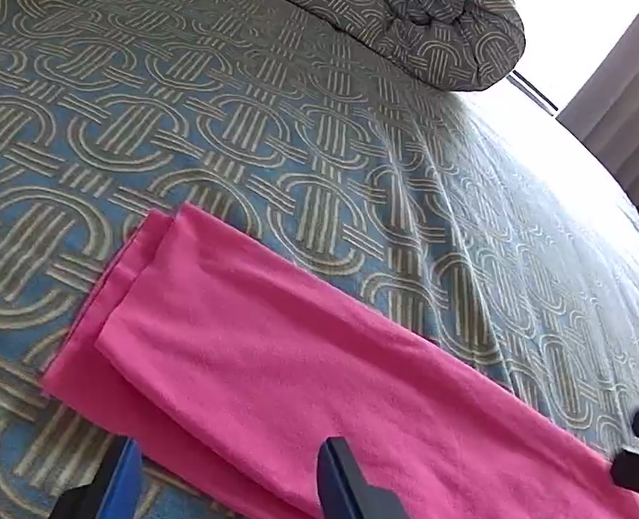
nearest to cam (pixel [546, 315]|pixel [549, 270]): Pixel [546, 315].
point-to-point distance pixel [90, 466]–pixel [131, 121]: 21 cm.
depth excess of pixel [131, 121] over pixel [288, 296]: 5 cm.
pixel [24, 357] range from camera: 14 cm.
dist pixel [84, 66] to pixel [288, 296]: 23 cm.
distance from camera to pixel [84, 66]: 28 cm.
